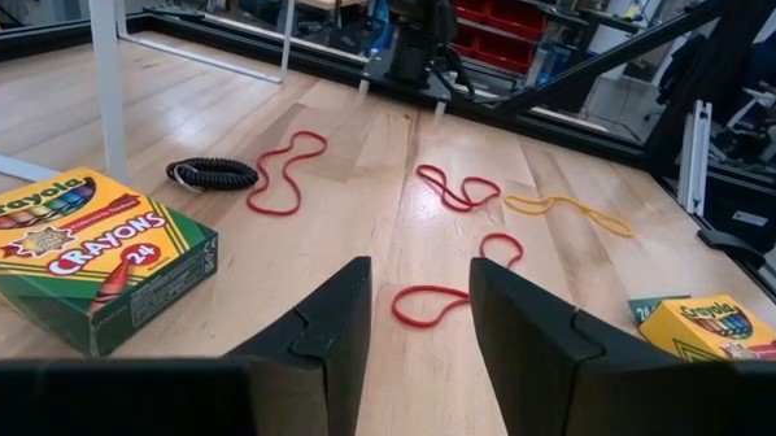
Q1. To spot the crayon box @ (700,327) near the beginning of an edge-to-edge sweep of the photo, should the sweep begin at the right or left edge?
A1. right

Q2. On which side should I place a label so it sits over the black coil, left or right?
A2. left

Q3. Compared with the spot now at the image centre, does the black coil slip out of the picture later or earlier when the camera turns right?
A3. earlier

